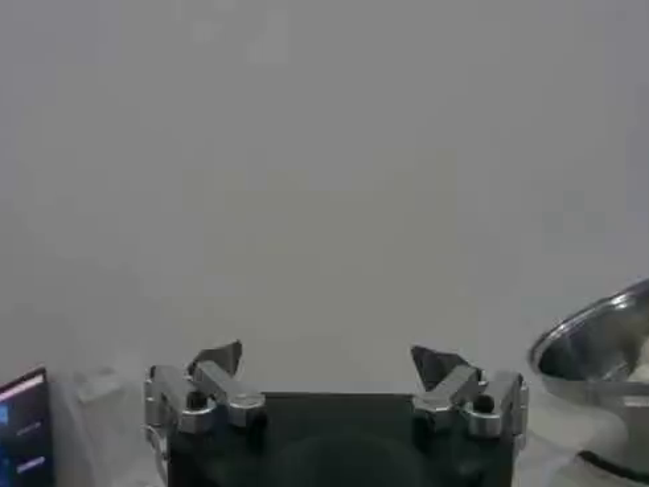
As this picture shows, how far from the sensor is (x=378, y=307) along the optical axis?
68.3 centimetres

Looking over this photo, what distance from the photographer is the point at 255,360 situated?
2.292 feet

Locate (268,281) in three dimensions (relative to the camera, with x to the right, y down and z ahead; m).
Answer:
(-0.089, 0.060, 0.692)

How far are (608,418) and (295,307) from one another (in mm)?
446

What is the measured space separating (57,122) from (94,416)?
48.8cm

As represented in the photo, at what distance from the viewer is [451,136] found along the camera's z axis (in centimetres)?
67.9

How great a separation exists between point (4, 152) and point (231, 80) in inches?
16.25

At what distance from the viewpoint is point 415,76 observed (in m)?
0.672

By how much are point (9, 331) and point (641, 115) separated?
3.585ft

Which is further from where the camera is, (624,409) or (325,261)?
(325,261)

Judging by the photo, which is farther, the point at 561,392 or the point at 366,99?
the point at 366,99

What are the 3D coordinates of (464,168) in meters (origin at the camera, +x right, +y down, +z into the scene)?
(0.215, -0.115, 0.680)

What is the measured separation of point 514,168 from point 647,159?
0.628 ft

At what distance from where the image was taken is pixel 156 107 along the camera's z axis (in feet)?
2.259

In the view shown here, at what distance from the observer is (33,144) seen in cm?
70.9

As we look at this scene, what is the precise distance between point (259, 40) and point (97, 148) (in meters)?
0.318

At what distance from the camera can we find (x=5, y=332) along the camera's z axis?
2.438 ft

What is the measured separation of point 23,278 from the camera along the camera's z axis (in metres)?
0.732

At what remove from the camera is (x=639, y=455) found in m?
0.321

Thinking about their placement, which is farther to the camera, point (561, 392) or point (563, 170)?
point (563, 170)

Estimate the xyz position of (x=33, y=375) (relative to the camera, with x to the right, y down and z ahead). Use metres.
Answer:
(-0.514, 0.232, 0.744)
